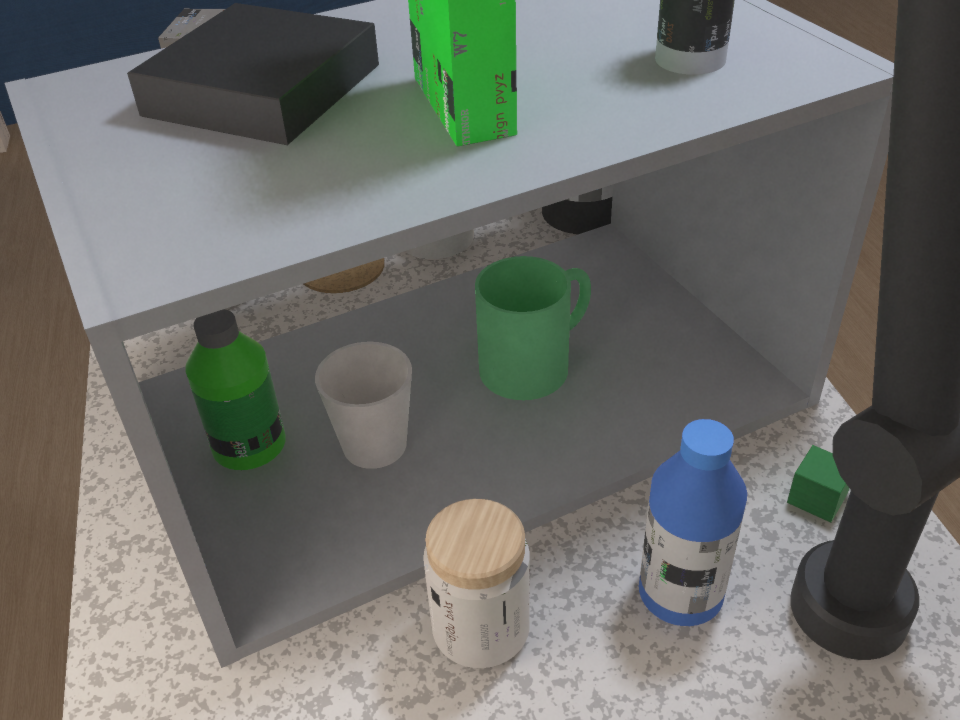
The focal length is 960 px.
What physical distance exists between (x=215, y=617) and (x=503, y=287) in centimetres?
35.8

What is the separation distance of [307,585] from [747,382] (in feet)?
1.309

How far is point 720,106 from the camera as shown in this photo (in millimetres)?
587

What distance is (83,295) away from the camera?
1.528ft

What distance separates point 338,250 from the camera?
0.487 metres

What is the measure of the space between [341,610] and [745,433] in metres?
0.353

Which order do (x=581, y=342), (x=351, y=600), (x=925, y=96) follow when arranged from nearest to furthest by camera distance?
(x=925, y=96) → (x=351, y=600) → (x=581, y=342)

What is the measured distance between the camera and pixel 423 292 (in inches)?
36.26

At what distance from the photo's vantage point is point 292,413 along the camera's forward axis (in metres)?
0.803

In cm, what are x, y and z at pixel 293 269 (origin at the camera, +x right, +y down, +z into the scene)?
(-9.4, -4.5, 48.1)

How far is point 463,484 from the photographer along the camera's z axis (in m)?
0.738

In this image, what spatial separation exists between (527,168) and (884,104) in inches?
10.11

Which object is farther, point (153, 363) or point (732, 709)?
point (153, 363)

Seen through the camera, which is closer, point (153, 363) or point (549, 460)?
point (549, 460)

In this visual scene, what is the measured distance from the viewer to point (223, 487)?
745mm

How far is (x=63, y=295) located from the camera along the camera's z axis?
236.6 centimetres

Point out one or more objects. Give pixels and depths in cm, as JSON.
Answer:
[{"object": "bottle", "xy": [692, 527], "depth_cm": 58.4}, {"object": "cup", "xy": [365, 383], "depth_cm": 76.5}]

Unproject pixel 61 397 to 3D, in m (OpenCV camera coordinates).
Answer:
(-0.911, 0.082, 2.089)
